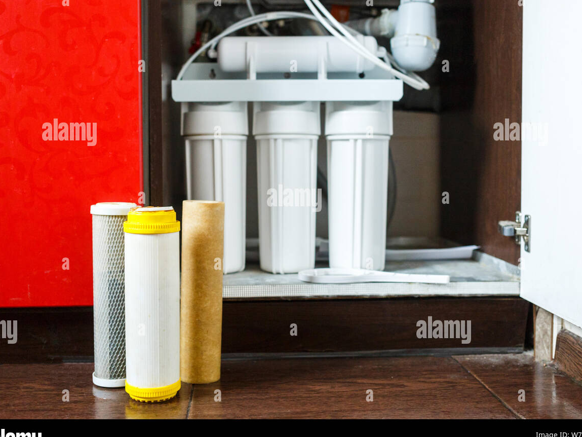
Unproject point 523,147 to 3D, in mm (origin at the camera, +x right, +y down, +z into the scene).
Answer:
(398, -122, 997)

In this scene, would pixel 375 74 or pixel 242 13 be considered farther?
pixel 242 13

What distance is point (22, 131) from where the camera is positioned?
912 millimetres

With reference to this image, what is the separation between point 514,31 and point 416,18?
20 cm

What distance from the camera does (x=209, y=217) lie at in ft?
2.79

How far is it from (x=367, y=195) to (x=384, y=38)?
0.51 metres

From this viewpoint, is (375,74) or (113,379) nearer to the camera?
(113,379)

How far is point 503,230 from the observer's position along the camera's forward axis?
102cm

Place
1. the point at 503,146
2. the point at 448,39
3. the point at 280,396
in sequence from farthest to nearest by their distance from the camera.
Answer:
the point at 448,39, the point at 503,146, the point at 280,396

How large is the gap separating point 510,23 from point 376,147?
1.07 feet

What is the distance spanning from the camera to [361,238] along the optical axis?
3.69 feet

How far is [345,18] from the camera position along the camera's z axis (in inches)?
53.7

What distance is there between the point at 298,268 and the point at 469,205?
45 cm

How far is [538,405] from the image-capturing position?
788mm

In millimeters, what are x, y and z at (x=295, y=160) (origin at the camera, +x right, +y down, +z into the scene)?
(8, -110, 1117)

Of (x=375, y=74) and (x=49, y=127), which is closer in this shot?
(x=49, y=127)

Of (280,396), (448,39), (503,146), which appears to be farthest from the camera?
(448,39)

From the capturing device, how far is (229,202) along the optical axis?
1120 millimetres

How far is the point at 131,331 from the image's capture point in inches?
31.2

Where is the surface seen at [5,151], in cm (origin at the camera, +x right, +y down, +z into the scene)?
(-45, -10, 91)

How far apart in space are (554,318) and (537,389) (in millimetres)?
169

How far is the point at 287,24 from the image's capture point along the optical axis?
4.44ft

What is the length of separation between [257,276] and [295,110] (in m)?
0.32
